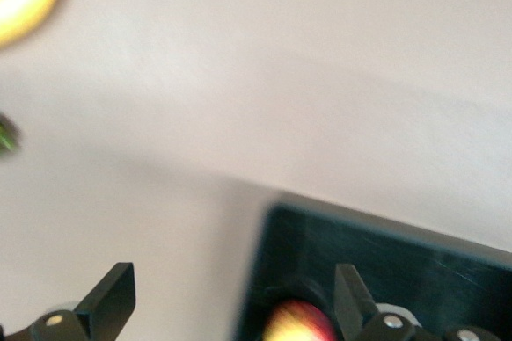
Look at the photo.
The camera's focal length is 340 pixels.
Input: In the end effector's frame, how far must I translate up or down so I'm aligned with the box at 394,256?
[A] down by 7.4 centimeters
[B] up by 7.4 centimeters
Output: A
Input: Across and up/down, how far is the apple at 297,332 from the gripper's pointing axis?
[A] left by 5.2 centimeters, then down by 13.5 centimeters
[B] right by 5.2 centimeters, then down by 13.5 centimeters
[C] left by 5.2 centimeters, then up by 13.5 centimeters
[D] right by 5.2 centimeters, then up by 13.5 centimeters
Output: B
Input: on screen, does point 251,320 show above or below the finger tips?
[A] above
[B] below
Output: B
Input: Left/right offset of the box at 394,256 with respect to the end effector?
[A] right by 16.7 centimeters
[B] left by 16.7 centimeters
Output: A
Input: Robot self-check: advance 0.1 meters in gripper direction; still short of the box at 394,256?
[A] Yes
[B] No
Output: A
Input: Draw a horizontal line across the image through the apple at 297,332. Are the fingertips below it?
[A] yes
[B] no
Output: B
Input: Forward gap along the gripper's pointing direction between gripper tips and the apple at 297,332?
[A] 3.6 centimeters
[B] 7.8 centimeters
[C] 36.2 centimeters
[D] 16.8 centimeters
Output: D
